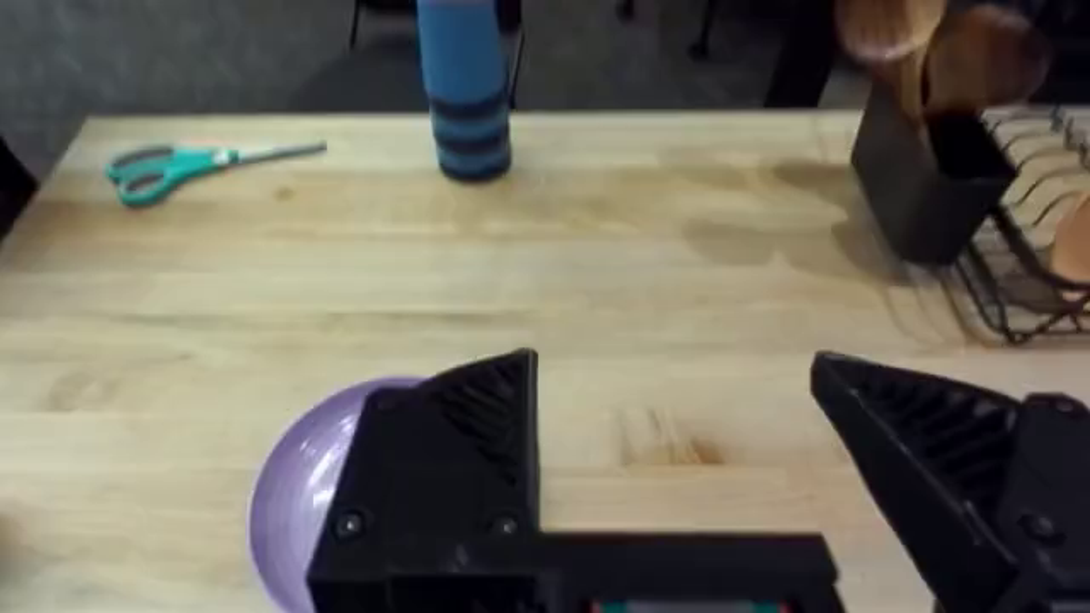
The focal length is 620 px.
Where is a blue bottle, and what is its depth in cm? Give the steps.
Pixel: (464, 85)
Edge pixels: (426, 93), (506, 85)
Size in pixels = √((506 - 426)² + (93 - 85)²) = 80 px
Actual size ≈ 7.4 cm
Distance from the camera = focal length × actual size / size in pixels = 620 × 7.4 / 80 = 57.4 cm
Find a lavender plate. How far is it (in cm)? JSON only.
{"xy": [314, 487], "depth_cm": 43.1}
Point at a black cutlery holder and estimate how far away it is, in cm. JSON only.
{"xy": [929, 162], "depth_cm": 44.9}
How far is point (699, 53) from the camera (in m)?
2.256
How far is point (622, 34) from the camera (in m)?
2.349
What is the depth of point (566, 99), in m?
2.098
